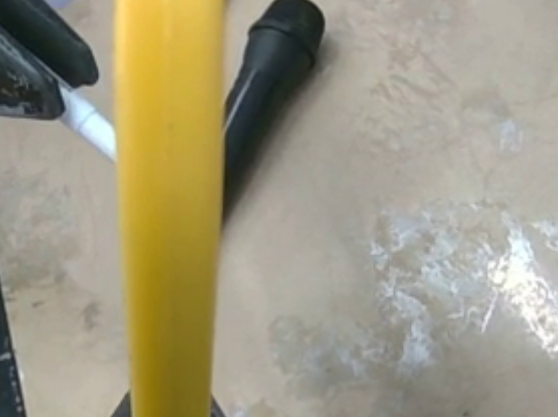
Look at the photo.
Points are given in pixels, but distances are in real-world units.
The segment joining pixel (554,39) and pixel (183,283) has a length of 44.7 centimetres.
The camera is separated from pixel (273,395) by 41.9 centimetres.
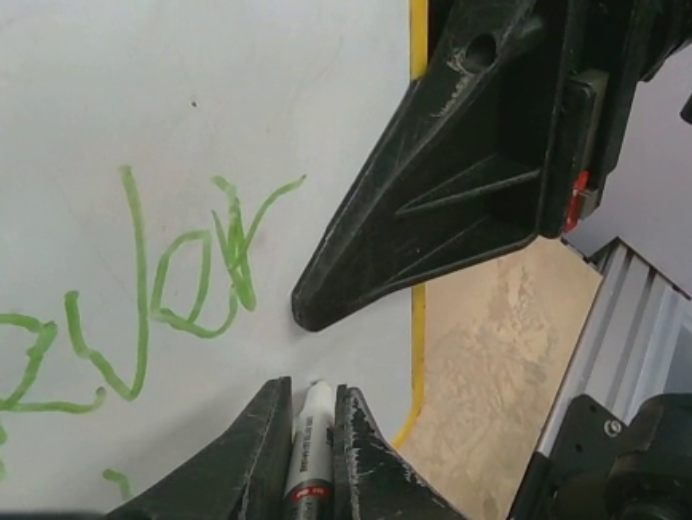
The segment joining pixel (519,310) and pixel (560,423) has a length of 10.1 centimetres.
The camera is separated from pixel (241,208) by 14.2 centimetres.
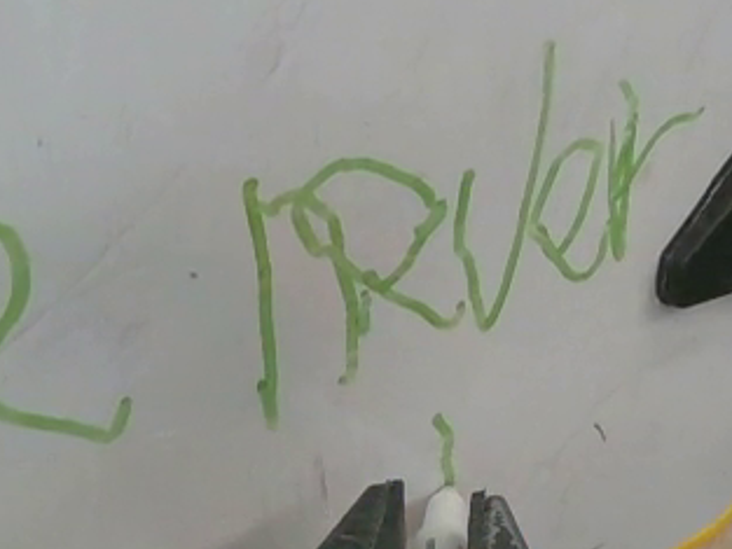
The segment joining pixel (199,419) and pixel (120,379) has a length of 1.6 centimetres.
The camera is separated from pixel (199,419) by 15.2 centimetres.
